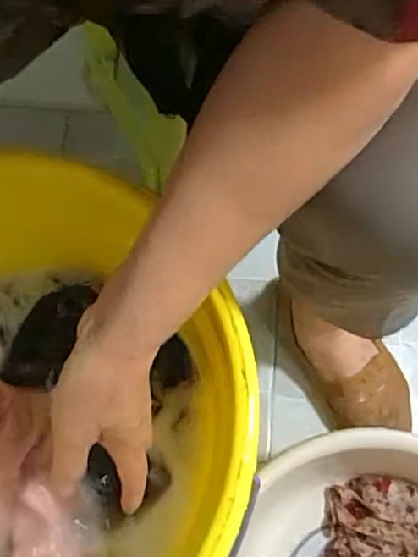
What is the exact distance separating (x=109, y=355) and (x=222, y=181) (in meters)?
0.11

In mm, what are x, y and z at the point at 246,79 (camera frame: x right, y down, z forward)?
(18, -92, 296)

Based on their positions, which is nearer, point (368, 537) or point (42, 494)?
point (42, 494)

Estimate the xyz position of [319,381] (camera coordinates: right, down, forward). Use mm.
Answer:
(126, 119, 684)

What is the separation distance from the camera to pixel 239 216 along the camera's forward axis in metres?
0.31

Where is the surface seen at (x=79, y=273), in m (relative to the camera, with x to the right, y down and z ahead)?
(-0.120, -0.003, 0.563)

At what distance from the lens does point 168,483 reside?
48.2cm

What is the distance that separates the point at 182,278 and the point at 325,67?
0.392ft

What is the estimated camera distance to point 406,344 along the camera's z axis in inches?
28.75

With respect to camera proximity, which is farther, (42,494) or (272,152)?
(42,494)

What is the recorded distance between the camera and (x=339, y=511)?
0.63 m

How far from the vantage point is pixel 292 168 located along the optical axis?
0.30 metres

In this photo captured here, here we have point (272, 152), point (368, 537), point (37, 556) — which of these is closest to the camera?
point (272, 152)

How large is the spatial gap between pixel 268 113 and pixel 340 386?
44.0cm

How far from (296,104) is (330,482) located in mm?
481

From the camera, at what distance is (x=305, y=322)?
2.233ft

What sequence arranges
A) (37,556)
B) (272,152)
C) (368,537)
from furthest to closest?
(368,537) > (37,556) > (272,152)

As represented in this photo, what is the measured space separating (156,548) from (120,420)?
0.17m

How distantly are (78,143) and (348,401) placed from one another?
496 mm

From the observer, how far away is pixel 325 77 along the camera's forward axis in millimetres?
280

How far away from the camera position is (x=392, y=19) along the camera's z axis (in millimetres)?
261

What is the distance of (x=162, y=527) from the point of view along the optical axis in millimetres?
467

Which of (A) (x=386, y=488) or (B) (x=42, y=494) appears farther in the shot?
(A) (x=386, y=488)
